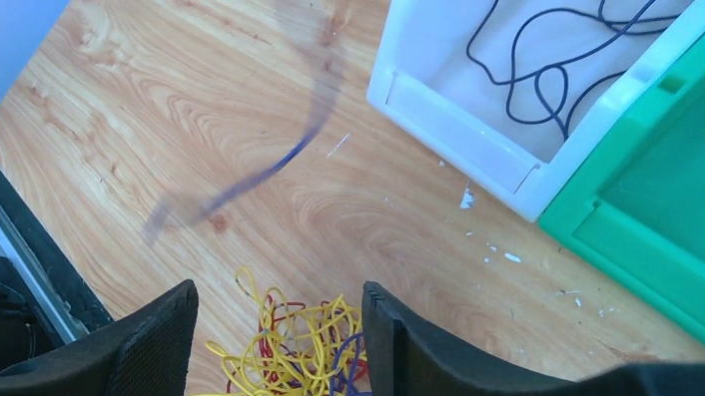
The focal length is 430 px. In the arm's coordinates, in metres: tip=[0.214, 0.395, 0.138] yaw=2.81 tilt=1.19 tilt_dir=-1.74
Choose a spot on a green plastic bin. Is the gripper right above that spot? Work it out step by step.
Green plastic bin: pixel (670, 204)
Where the gripper would land: (369, 323)
Error right in the image ≈ 0.157 m
Error up in the image ≈ 0.052 m
Image right, in the arm's axes = (cos(yaw), sin(yaw)) = (cos(2.81), sin(2.81)) = (-0.946, 0.326)
Image up, in the arm's axes = (-sin(yaw), cos(yaw)) = (-0.326, -0.946)
Move = error right * image right + error up * image up = 0.157 * (-0.946, 0.326) + 0.052 * (-0.326, -0.946) = (-0.165, 0.002) m
Goal = tip + move = (0.214, 0.395) + (-0.165, 0.002) = (0.049, 0.397) m
Length of the move = sqrt((-0.165)^2 + 0.002^2) = 0.165 m
Lined up (within 0.02 m)? 0.165 >= 0.02, so no
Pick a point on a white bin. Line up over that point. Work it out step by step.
White bin: pixel (432, 92)
Where the gripper would land: (369, 323)
Error right in the image ≈ 0.053 m
Error up in the image ≈ 0.118 m
Image right, in the arm's axes = (cos(yaw), sin(yaw)) = (cos(2.81), sin(2.81)) = (-0.946, 0.326)
Image up, in the arm's axes = (-sin(yaw), cos(yaw)) = (-0.326, -0.946)
Move = error right * image right + error up * image up = 0.053 * (-0.946, 0.326) + 0.118 * (-0.326, -0.946) = (-0.089, -0.094) m
Goal = tip + move = (0.214, 0.395) + (-0.089, -0.094) = (0.125, 0.301) m
Length of the move = sqrt((-0.089)^2 + (-0.094)^2) = 0.129 m
Lined up before moving (within 0.02 m)? 0.129 >= 0.02, so no
